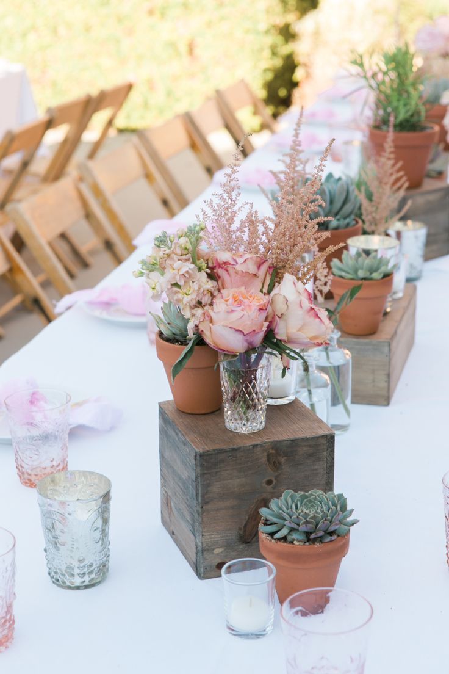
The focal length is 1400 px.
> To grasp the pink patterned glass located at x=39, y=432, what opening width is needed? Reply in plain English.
Around 0.06 m, I'd say.
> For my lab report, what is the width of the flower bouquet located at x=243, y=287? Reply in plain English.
About 0.19 m.
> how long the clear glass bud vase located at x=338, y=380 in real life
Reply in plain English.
Best guess, 0.13 m.
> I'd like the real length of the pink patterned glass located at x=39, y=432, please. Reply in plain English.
It measures roughly 0.11 m.
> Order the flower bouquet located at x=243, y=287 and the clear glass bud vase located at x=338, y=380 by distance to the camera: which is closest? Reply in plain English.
The closer one is the flower bouquet.
